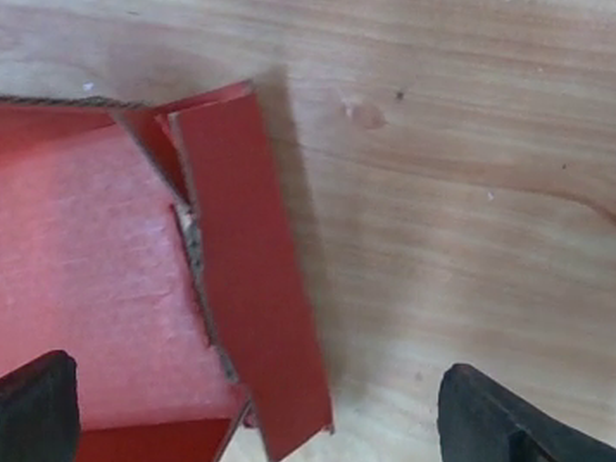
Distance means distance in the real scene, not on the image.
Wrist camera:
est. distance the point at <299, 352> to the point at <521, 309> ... 0.049 m.
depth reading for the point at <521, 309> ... 0.158 m.
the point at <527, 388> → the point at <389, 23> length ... 0.083 m.
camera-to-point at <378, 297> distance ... 0.165 m.
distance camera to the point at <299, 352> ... 0.164 m.
